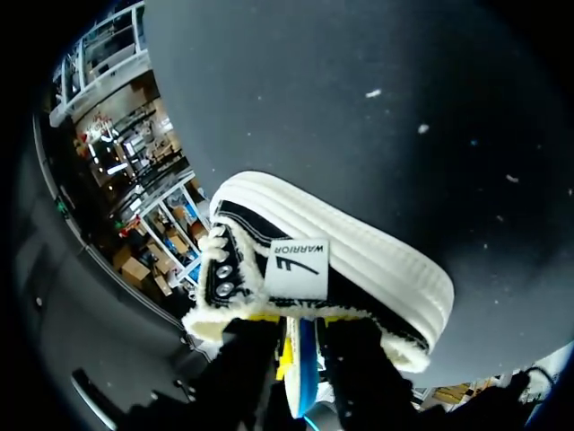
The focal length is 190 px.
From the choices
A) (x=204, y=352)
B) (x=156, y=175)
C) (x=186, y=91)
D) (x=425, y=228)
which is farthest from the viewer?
(x=204, y=352)

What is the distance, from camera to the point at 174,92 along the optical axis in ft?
0.647

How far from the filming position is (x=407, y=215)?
83 mm

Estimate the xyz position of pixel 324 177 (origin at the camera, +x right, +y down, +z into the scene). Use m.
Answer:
(0.015, -0.032, 0.111)

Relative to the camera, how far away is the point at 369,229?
0.108 m

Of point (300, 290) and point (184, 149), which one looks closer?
point (300, 290)

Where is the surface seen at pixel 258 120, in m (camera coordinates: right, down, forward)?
(-0.030, -0.079, 0.117)

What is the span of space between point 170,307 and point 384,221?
4.611 m

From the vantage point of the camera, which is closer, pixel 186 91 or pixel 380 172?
pixel 380 172

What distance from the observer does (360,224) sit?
0.365 ft

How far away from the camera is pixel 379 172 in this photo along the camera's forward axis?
81 millimetres

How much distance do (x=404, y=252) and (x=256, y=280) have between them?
0.285 ft

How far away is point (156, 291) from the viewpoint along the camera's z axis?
282.5 centimetres

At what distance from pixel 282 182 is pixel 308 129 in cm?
5.6

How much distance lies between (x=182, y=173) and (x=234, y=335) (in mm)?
2967

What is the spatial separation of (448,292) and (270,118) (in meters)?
0.156

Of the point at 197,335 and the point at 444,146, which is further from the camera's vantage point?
the point at 197,335

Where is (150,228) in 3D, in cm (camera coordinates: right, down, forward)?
(-205.5, -1.5, 199.1)

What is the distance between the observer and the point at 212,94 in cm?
13.2

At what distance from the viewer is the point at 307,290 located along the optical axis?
0.097 metres

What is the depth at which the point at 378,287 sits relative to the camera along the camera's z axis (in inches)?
3.48

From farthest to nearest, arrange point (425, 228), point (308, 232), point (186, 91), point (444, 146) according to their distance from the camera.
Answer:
point (186, 91) > point (308, 232) > point (425, 228) > point (444, 146)

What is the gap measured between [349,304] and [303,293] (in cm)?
2.5
